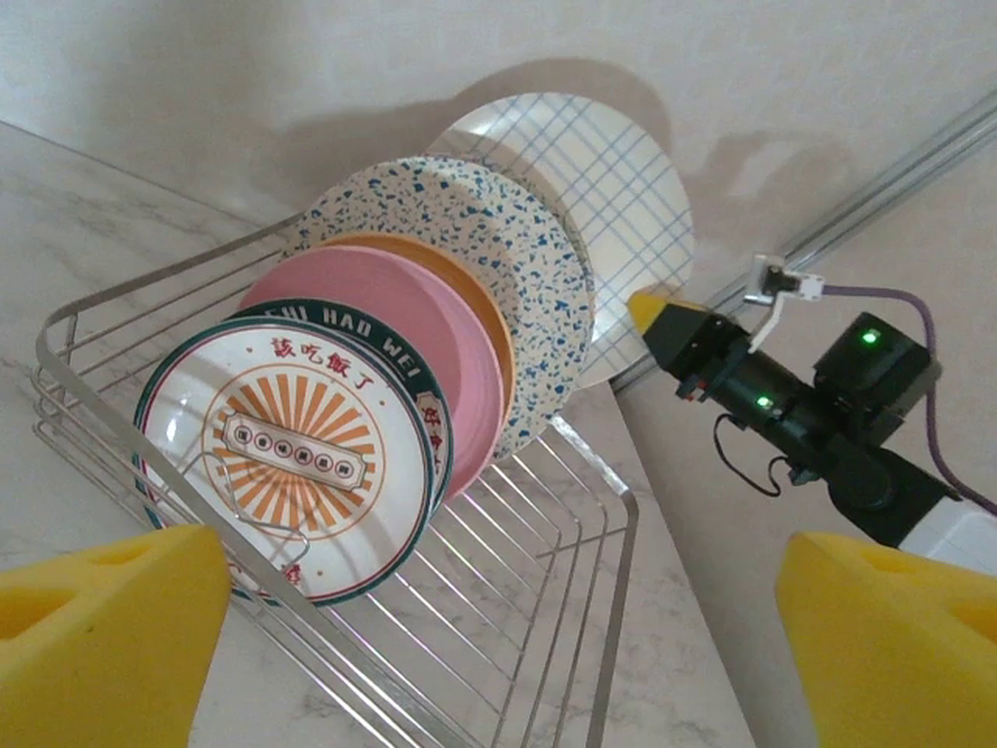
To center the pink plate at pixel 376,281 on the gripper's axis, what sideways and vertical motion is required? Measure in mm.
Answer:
Left 82 mm and down 68 mm
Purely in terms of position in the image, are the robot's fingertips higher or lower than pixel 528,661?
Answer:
Higher
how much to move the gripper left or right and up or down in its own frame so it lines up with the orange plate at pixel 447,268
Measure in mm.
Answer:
Left 40 mm and down 71 mm
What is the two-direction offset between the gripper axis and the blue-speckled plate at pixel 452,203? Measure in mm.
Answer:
Left 43 mm and down 48 mm
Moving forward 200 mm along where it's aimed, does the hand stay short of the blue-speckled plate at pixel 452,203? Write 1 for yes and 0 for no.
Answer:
1
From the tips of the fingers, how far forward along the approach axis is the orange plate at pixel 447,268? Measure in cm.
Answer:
32.5 cm
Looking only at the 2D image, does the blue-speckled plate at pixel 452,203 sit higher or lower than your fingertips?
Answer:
Higher
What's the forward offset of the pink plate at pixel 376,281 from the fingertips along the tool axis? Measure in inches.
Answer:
11.6 in
